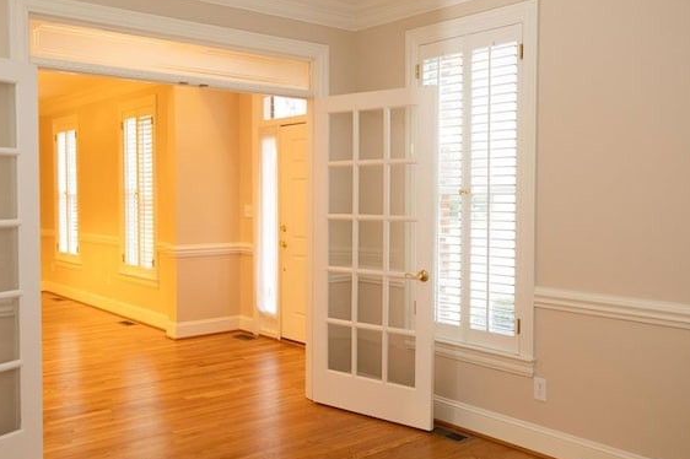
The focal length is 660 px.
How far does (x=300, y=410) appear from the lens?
14.7 feet

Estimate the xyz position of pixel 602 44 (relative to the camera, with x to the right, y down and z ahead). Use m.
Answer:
(1.33, -0.95, 3.46)

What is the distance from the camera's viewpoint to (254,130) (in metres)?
6.78

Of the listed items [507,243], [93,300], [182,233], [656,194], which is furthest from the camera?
[93,300]

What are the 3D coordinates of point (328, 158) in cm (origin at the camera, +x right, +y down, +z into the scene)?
(-11, -48, 452)

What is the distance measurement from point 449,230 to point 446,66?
1031 millimetres

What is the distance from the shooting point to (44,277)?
9.83 metres

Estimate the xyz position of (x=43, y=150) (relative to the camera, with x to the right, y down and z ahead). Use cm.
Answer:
(-461, -121, 1001)

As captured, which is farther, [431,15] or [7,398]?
[431,15]

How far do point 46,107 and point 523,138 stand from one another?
318 inches

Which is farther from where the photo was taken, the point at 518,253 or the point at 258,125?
the point at 258,125

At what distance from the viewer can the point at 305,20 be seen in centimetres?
450

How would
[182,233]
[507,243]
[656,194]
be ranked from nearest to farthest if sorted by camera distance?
1. [656,194]
2. [507,243]
3. [182,233]

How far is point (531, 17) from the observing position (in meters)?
3.73

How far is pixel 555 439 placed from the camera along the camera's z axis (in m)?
3.70

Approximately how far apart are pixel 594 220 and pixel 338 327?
1840 millimetres

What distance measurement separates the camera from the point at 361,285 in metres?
4.45

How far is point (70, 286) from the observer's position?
9101mm

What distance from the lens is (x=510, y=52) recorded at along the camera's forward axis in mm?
3852

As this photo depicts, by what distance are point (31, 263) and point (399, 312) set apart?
7.23 feet

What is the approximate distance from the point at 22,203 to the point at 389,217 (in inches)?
84.5

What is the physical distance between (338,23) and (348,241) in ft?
5.07
